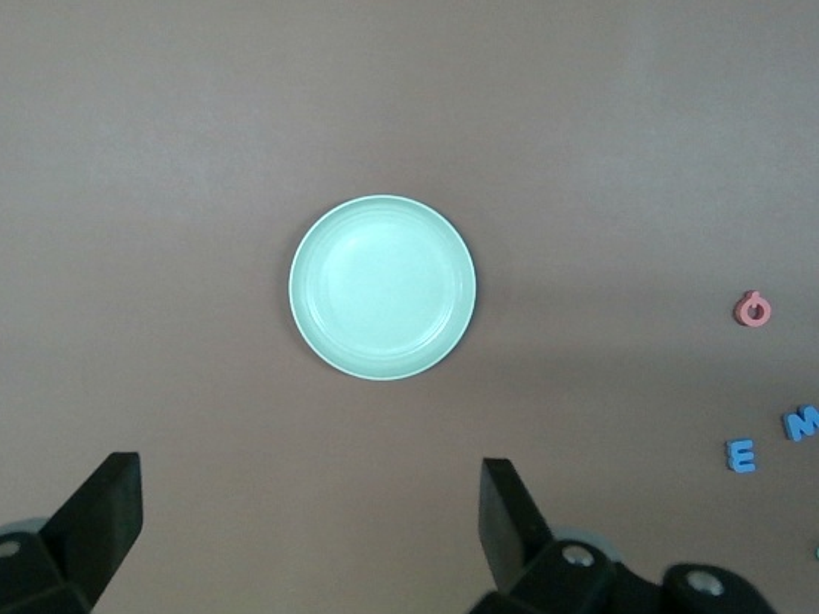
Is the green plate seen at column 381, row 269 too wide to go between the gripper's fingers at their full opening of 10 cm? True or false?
true

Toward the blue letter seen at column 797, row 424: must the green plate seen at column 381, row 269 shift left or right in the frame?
right

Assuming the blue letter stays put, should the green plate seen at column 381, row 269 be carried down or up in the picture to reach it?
down

